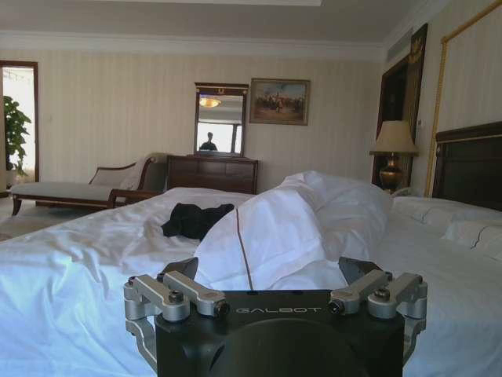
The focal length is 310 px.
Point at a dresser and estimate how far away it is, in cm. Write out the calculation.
Position in the image: (234, 174)
Edge pixels: (167, 171), (256, 176)
Size in the image = sqrt((256 - 167)**2 + (176 - 171)**2) = 89 px
Real size ~ 111.8 cm
Depth = focal length * real size / size in the image = 310 * 111.8 / 89 = 389.4 cm
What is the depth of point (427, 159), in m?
2.669
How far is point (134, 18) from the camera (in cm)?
361.7
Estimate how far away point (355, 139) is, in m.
4.123
